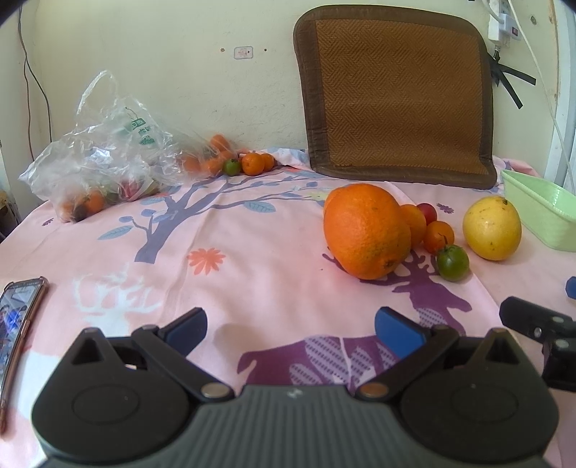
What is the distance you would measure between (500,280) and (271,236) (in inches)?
8.54

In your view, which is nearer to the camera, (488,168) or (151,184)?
(151,184)

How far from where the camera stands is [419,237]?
0.213 m

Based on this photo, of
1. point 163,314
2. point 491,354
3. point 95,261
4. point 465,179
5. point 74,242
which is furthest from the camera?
point 465,179

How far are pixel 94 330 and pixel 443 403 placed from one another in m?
0.114

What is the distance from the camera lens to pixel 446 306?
0.167 metres

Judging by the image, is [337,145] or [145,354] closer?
[145,354]

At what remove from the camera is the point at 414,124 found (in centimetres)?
42.3

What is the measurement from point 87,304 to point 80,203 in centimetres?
22.2

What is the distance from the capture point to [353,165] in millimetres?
458

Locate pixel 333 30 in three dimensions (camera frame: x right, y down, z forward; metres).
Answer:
(0.067, -0.369, 0.340)

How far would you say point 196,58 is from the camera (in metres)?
0.379

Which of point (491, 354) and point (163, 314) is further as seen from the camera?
point (163, 314)

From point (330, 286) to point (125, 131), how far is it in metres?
0.410

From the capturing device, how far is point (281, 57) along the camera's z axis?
0.385m

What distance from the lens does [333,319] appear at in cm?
16.6

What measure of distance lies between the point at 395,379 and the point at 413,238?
171 mm

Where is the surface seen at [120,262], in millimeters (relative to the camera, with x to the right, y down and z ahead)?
(-163, 14, 214)

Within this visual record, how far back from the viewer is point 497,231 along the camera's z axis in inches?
7.32

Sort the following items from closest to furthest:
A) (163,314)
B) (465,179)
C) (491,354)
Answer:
(491,354) < (163,314) < (465,179)

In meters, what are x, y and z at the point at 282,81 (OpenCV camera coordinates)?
(-0.022, -0.296, 0.412)

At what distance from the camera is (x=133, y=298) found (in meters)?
0.177

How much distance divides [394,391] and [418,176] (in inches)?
16.67
